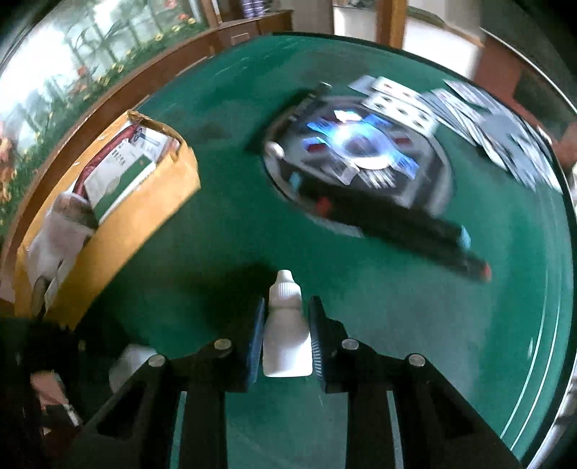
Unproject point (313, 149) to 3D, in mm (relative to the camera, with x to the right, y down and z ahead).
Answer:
(25, -88, 193)

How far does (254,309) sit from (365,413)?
72mm

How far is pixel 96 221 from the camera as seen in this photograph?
0.132 metres

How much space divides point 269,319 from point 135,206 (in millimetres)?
135

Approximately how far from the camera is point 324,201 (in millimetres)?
153

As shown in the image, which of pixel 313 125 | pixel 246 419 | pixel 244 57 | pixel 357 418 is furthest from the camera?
pixel 244 57

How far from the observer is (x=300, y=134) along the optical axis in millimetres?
203

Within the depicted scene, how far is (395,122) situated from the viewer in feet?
0.662

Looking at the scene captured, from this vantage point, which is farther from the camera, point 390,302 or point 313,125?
point 313,125

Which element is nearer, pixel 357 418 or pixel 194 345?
pixel 357 418

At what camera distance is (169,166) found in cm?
15.5

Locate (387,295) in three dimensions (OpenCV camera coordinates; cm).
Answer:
(6.8, 3.4, 13.6)

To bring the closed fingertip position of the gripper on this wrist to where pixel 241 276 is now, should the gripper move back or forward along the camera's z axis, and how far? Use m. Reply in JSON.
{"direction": "forward", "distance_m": 0.024}

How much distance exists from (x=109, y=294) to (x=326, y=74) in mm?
400

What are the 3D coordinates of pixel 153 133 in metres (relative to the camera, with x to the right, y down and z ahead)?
(-0.142, -0.118, 0.184)

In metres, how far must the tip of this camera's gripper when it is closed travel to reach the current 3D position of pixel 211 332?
0.059

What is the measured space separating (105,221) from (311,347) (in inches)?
6.69

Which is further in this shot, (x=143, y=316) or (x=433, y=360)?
(x=143, y=316)

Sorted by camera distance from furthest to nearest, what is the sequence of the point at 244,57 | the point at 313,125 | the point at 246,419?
the point at 244,57 > the point at 313,125 > the point at 246,419

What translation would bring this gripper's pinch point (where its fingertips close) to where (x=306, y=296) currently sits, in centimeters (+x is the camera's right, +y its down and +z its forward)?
(1.2, -0.3, 1.4)

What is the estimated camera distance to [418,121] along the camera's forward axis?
202mm

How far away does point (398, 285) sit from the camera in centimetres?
13.7

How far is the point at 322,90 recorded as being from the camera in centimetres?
22.0

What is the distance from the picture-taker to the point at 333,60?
0.959 feet

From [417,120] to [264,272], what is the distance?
245 mm

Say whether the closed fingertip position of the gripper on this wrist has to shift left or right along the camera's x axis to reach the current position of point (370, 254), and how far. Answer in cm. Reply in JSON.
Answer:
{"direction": "right", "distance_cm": 5.8}
